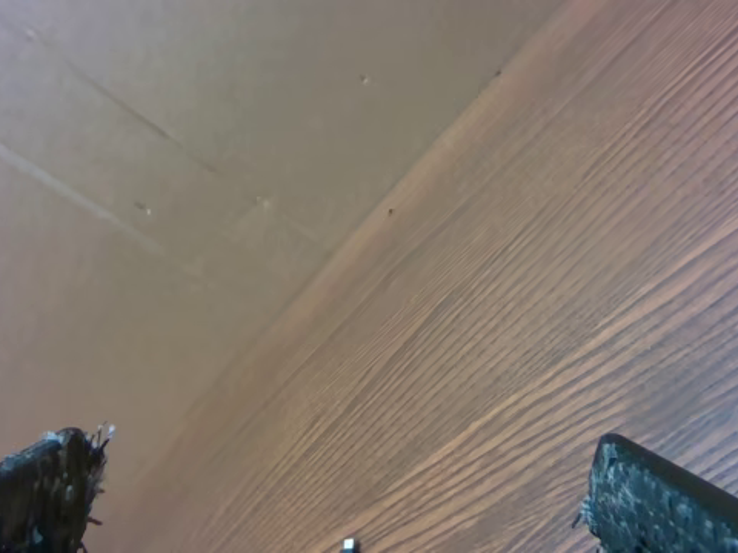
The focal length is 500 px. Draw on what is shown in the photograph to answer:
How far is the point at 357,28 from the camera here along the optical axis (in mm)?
531

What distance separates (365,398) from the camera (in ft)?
1.367

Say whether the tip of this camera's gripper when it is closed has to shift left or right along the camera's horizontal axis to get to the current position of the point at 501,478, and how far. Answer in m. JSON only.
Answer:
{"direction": "right", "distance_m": 0.076}

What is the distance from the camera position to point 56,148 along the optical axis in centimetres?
56.7

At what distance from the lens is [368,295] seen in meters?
0.516

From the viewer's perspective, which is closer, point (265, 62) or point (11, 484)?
point (11, 484)

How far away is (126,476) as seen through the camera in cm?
86.4

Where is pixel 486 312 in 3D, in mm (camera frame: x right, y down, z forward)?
(83, 26, 357)

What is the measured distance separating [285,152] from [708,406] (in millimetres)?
494

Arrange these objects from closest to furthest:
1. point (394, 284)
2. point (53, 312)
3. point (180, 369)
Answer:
1. point (394, 284)
2. point (53, 312)
3. point (180, 369)

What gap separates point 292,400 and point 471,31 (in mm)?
440

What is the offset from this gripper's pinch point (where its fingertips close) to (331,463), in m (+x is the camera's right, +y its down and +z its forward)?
(-0.027, 0.117, 0.308)

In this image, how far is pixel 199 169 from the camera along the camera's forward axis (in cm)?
59.6

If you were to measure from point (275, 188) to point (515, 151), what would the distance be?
0.298 metres

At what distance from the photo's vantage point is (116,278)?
0.662 metres

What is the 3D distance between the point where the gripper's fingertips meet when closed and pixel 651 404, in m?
0.194

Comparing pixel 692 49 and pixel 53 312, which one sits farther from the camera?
pixel 53 312

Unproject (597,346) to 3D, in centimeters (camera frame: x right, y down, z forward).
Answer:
(12.3, 3.8, 27.3)

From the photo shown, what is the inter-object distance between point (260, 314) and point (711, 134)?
22.18 inches

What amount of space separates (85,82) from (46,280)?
0.917ft

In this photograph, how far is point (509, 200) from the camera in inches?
16.18

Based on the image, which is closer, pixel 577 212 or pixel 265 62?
pixel 577 212

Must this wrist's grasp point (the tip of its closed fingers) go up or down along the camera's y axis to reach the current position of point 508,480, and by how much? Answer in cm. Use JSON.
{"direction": "down", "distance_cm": 7.5}

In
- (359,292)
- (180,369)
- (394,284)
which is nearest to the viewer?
(394,284)

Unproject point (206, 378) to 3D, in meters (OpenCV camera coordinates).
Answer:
(-0.251, 0.158, 0.763)

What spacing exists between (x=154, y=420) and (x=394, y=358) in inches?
22.04

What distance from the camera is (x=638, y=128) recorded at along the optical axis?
34.0 centimetres
